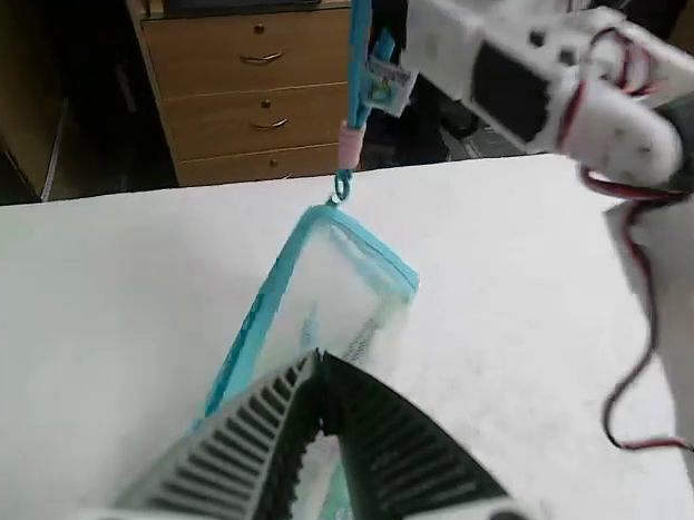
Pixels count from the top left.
[request] Say whether the wooden drawer cabinet near (253, 85) is located less than 0.5 m from the camera that shot this. Yes or no?
[reply] no
[request] Compare the point at (331, 66) with the point at (504, 66): which one is closer to the camera?
[reply] the point at (504, 66)
[request] At what distance from the camera does the point at (424, 443) appear? Answer in metres.
[reply] 0.098 m
[request] Tell me how far into the scene the point at (50, 138) sits, measured from the camera. Answer in metres.
[reply] 1.149 m
